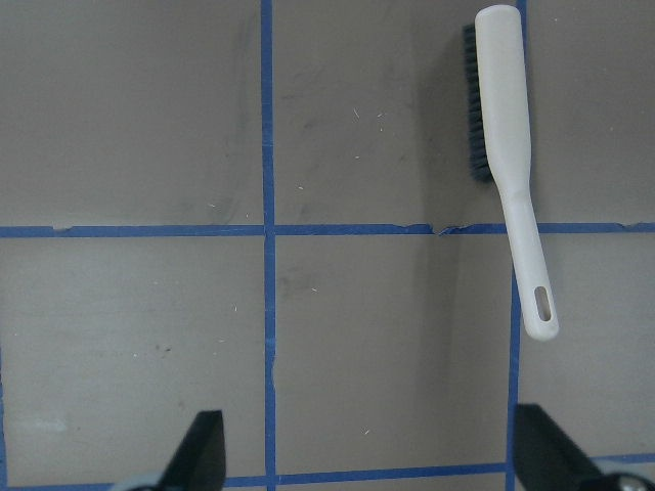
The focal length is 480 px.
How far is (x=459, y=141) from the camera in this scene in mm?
441

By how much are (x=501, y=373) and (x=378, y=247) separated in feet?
0.580

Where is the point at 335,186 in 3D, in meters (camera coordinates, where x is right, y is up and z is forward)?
(0.006, 0.056, 0.436)

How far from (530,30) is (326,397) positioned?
393 millimetres

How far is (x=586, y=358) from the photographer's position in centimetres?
47.2

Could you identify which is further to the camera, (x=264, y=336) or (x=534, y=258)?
(x=264, y=336)

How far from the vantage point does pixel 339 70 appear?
1.401 feet

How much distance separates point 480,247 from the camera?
17.82 inches

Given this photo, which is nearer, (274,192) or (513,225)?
(513,225)

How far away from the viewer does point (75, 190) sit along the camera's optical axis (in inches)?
16.38

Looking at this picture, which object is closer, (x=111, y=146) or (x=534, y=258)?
(x=534, y=258)

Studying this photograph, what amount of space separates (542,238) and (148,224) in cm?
36.8

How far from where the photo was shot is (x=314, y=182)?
43.4 centimetres

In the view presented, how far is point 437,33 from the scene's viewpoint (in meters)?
0.432

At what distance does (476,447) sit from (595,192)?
275 millimetres

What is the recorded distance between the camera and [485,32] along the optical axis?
15.40 inches

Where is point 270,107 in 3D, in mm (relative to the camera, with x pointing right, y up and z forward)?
(-52, 125, 425)

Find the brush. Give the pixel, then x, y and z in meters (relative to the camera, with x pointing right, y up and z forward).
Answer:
[507,133], at (0.147, 0.094, 0.392)
